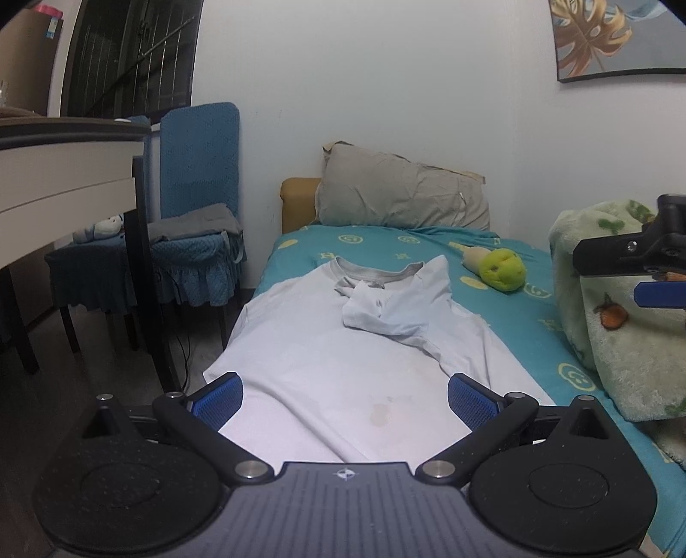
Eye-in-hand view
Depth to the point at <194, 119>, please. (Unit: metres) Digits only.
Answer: 1.078
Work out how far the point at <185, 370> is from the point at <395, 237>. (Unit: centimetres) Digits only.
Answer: 83.3
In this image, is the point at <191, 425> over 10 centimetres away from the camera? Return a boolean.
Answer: False
